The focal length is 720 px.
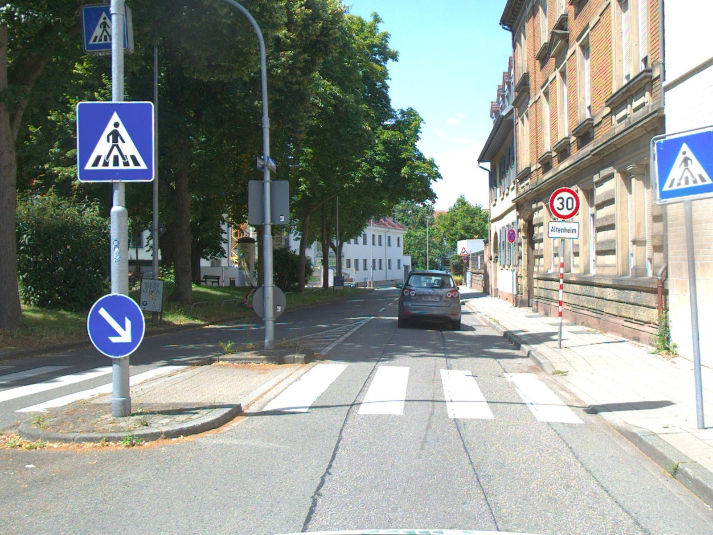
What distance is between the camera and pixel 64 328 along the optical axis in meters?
16.8

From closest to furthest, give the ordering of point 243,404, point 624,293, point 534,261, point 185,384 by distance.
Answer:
point 243,404, point 185,384, point 624,293, point 534,261

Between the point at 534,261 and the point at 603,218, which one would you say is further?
the point at 534,261

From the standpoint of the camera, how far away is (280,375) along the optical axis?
421 inches

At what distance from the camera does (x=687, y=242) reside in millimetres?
11693

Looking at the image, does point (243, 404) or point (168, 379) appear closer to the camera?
point (243, 404)

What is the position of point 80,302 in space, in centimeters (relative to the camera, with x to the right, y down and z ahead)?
(-818, 97, 2162)

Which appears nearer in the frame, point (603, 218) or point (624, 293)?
point (624, 293)

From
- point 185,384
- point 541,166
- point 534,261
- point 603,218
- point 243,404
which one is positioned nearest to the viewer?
point 243,404

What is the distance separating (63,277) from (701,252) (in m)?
17.5

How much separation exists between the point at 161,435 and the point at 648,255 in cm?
1116

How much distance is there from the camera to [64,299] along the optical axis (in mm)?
21367

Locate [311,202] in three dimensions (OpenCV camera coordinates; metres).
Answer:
(-2.79, -3.82, 44.52)

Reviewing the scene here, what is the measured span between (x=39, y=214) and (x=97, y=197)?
329 cm

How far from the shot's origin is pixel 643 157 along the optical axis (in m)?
13.5

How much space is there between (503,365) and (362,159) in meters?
30.6

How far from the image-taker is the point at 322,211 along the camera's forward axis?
53.7 meters

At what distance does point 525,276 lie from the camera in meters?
29.5

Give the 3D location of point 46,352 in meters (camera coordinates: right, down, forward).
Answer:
(-6.03, 1.58, 14.22)

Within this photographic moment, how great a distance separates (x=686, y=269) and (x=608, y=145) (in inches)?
183

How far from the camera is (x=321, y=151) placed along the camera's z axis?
1338 inches

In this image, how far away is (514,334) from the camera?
1744cm

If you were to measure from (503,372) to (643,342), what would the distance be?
131 inches
